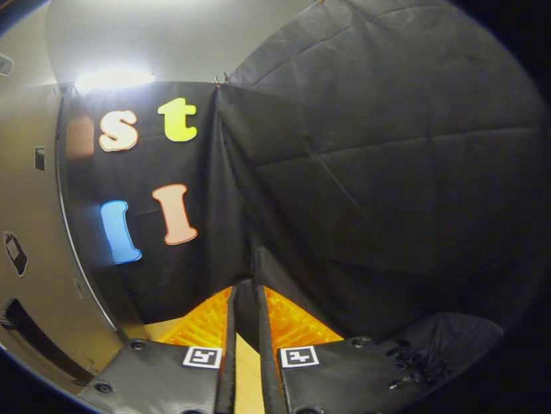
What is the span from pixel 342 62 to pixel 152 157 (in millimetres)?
845

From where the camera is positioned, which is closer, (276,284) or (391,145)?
(391,145)

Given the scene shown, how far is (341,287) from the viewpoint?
633mm

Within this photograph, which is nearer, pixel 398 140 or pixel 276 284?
pixel 398 140

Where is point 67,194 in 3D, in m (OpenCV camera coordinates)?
(-0.339, -0.019, 0.222)

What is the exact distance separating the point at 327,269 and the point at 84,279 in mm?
669

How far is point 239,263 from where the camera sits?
3.242 feet

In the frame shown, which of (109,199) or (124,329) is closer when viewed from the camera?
(124,329)

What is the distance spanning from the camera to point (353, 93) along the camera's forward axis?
0.42 m

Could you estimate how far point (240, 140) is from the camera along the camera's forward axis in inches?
34.46

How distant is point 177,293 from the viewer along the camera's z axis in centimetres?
84.6

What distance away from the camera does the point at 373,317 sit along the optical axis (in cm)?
54.1

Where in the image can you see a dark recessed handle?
[34,341]

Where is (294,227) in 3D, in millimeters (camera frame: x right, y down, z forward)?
(69, 81, 745)

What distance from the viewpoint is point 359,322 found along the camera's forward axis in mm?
587

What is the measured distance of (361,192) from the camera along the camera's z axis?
1.606 feet

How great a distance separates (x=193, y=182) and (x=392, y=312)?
3.248ft
